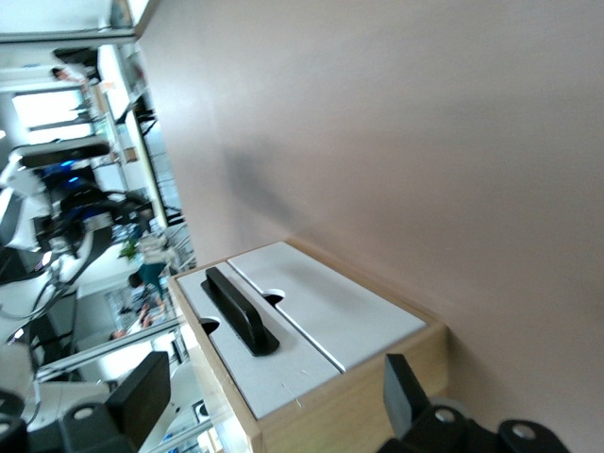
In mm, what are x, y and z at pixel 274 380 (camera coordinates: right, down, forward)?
(-26, 130, 309)

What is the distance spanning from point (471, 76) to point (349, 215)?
0.217 metres

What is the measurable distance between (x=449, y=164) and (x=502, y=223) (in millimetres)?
61

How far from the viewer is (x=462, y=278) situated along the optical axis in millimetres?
315

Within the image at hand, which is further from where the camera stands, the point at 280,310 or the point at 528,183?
the point at 280,310

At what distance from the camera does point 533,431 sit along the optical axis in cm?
9.4

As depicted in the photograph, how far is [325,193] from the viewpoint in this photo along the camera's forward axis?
1.568 ft

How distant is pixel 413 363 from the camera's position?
33.9cm

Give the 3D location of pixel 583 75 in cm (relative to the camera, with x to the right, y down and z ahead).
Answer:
(15.2, -8.3, 19.8)

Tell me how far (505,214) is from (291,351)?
0.217 meters

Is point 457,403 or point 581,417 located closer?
point 581,417

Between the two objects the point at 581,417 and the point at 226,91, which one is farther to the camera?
the point at 226,91

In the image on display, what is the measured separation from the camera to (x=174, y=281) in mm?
528

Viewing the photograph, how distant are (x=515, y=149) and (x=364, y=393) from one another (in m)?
0.224

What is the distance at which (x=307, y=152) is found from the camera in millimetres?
486

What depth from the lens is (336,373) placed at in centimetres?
30.7

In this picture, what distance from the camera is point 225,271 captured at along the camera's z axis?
535 millimetres

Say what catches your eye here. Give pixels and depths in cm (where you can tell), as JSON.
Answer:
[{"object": "drawer", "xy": [250, 377], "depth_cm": 31.7}, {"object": "handle", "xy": [236, 309]}]
